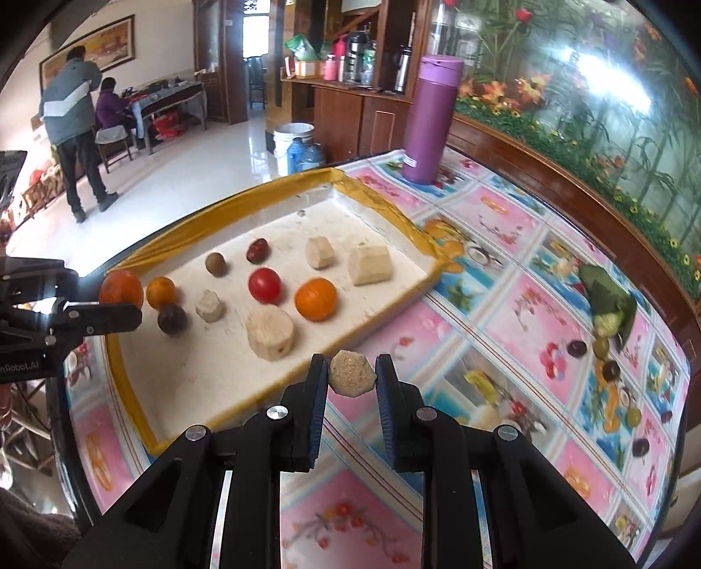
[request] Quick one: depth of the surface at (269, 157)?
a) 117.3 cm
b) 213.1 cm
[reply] b
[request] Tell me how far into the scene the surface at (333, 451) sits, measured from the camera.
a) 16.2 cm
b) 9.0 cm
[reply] a
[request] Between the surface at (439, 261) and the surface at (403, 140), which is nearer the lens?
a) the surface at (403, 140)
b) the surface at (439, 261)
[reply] b
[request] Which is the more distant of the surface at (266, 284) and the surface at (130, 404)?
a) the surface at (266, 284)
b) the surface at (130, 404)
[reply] a
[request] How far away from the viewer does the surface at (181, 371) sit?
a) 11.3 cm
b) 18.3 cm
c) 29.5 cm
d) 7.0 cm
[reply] b
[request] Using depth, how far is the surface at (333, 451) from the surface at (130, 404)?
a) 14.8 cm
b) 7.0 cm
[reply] a
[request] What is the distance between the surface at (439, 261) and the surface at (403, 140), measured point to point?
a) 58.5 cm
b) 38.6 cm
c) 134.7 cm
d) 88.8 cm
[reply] c
